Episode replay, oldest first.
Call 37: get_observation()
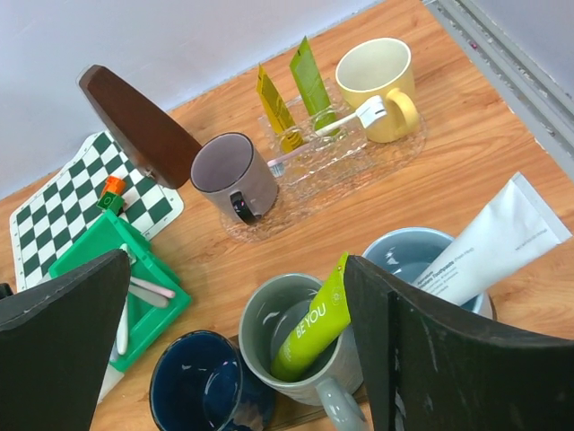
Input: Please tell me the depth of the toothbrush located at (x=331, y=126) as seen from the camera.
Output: Roughly 43.2 cm.
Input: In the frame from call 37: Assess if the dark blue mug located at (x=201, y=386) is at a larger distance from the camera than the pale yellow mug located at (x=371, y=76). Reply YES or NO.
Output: NO.
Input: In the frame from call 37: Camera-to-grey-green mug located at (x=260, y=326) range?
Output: Roughly 34.6 cm.
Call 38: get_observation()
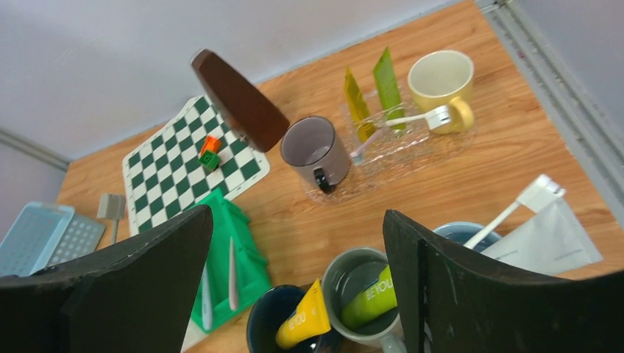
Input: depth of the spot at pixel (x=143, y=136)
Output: Roughly 82.4 cm.
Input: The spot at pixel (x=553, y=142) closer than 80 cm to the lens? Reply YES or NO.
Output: YES.
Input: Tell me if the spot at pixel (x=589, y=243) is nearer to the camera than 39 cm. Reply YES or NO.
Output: YES.
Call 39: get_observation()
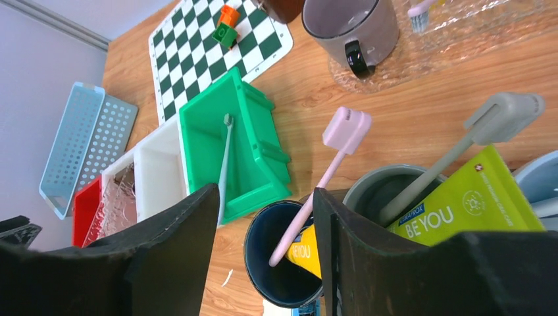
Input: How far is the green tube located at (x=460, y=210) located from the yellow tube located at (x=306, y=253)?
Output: Roughly 10.8 cm.
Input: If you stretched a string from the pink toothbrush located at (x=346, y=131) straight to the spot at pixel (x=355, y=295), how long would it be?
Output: Roughly 13.3 cm.
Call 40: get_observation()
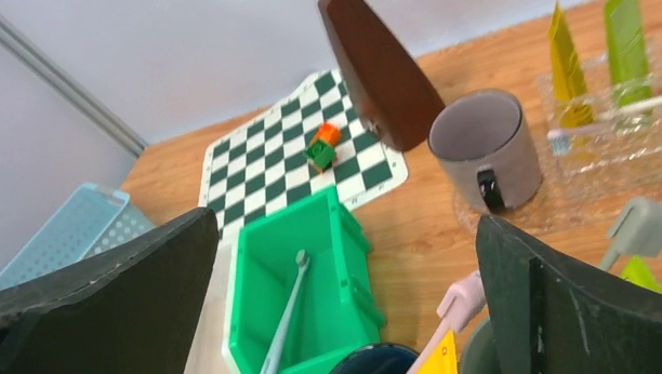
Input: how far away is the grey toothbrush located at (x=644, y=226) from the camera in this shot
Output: Roughly 20.4 cm.
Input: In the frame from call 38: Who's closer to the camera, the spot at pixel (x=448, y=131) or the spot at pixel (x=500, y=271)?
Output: The spot at pixel (x=500, y=271).
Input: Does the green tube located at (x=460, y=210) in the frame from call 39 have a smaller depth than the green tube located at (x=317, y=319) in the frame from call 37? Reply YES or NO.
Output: YES.
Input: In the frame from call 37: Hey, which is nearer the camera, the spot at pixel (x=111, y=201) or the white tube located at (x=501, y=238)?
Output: The white tube located at (x=501, y=238).
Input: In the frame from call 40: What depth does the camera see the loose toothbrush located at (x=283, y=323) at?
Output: Roughly 45.4 cm.
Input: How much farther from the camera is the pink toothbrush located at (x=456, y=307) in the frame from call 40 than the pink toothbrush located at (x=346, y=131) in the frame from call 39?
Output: 3.1 cm.
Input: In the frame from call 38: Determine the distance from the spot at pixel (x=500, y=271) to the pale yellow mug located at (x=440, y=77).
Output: Roughly 43.1 cm.
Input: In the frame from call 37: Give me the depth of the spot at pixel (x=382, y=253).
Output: Roughly 32.3 cm.
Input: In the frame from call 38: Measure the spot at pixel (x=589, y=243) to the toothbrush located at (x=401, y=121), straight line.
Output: Roughly 24.9 cm.
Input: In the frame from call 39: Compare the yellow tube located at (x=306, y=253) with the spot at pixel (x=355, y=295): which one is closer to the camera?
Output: The spot at pixel (x=355, y=295).
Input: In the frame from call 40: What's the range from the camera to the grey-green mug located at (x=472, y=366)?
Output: Roughly 26.9 cm.
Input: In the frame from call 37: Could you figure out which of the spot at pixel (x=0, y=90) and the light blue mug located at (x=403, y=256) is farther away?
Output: The spot at pixel (x=0, y=90).
